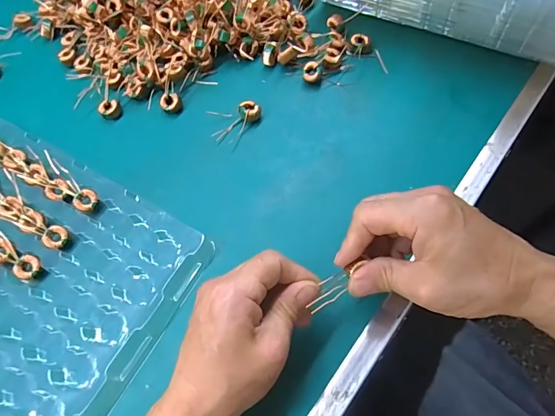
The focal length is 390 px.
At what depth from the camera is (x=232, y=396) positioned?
242 mm

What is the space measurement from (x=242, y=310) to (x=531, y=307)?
17.1 centimetres

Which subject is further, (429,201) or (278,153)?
(278,153)

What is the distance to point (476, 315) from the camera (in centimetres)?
23.8

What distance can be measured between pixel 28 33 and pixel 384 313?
52.3 centimetres

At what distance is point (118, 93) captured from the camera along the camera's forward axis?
1.387 feet

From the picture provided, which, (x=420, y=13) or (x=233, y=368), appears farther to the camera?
(x=420, y=13)

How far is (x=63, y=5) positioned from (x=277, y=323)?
0.468m

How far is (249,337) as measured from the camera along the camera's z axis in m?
0.245

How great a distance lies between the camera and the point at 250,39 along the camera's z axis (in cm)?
42.8

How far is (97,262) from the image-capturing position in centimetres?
35.7

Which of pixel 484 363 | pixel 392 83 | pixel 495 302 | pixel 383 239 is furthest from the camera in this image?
pixel 392 83

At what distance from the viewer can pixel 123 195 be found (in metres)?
0.365

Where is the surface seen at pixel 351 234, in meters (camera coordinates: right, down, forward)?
(0.050, 0.018, 0.265)

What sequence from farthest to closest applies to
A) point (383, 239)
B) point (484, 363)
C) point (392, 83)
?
point (392, 83) > point (484, 363) > point (383, 239)

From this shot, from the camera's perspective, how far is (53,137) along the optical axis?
1.362 feet

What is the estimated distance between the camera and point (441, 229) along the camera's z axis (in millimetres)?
232

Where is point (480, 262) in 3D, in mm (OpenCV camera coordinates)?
(118, 31, 229)

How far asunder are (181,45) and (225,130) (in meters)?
0.121

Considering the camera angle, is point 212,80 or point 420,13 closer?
point 420,13

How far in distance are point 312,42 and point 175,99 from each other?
158 millimetres

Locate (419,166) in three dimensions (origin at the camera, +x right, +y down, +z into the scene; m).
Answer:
(0.131, -0.038, 0.364)

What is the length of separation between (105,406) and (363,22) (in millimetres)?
448
